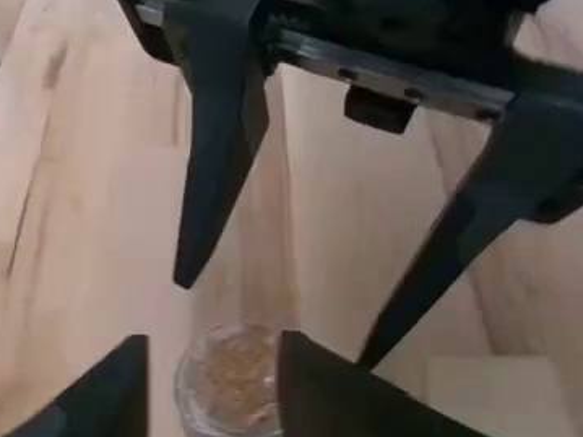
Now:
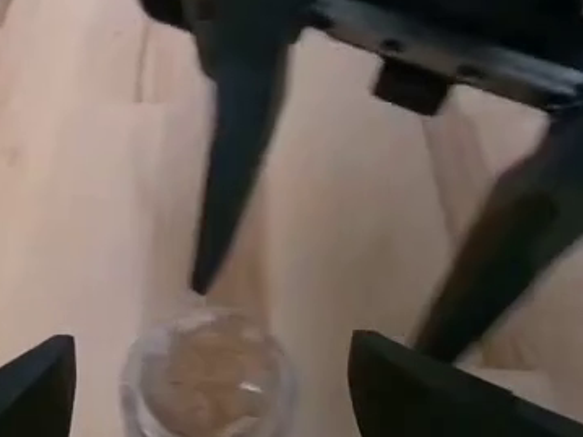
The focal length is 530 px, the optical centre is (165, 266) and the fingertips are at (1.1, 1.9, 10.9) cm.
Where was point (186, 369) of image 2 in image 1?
[223, 371]
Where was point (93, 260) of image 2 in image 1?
[147, 285]
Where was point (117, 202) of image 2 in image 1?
[163, 235]
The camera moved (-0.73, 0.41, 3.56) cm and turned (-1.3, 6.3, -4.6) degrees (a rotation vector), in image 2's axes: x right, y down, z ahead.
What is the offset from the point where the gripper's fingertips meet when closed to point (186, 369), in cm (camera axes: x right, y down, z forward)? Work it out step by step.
Same point in image 1: (223, 371)
Lens distortion: small
With the camera's turn undone = (223, 371) rotated by (1.3, -6.3, 4.6) degrees = (156, 360)
Disparity in x = 156 − 186 = -30 px
Pixels from centre = 156 − 165 = -9 px
Depth = (focal length × move right − pixels from centre × move ahead) ÷ disparity = (530 × (-0.73) − (-9) × 3.56) ÷ (-30) = (-386.9 − (-32.04)) ÷ (-30) = -354.86 ÷ (-30) = 11.8 cm
Right of the camera = (x − centre x) × depth ÷ focal length = (186 − 165) × 11.8 ÷ 530 = 0.5 cm
Down from the camera = (y − centre y) × depth ÷ focal length = (369 − 266) × 11.8 ÷ 530 = 2.3 cm
From the fingertips = (right, down, depth) − fingertips = (0.5, 2.3, 11.8) − (1.1, 1.9, 10.9) = (-0.6, 0.4, 0.9) cm
Between the fingers? maybe
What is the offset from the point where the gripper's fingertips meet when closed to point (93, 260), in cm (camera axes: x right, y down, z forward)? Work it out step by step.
Same point in image 1: (147, 285)
Lens distortion: small
With the camera's turn undone = (147, 285) rotated by (1.3, -6.3, 4.6) degrees = (87, 269)
Disparity in y = 269 − 260 = 9 px, too small to triangulate
Depth ≈ 19.7 cm
Right of the camera = (x − centre x) × depth ÷ focal length = (93 − 165) × 19.7 ÷ 530 = -2.7 cm
Down from the camera = (y − centre y) × depth ÷ focal length = (260 − 266) × 19.7 ÷ 530 = -0.2 cm
From the fingertips = (right, down, depth) − fingertips = (-2.7, -0.2, 19.7) − (1.1, 1.9, 10.9) = (-3.8, -2.1, 8.8) cm
Between the fingers? no
